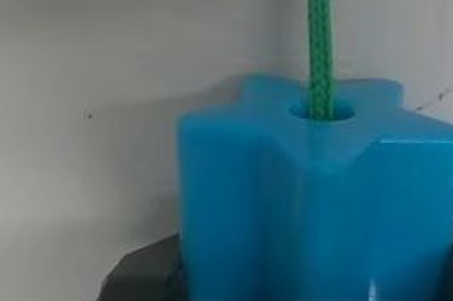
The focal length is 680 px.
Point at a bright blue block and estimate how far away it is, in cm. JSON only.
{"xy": [319, 222], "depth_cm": 7.2}
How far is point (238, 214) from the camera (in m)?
0.080
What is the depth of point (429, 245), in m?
0.080
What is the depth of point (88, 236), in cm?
10.8
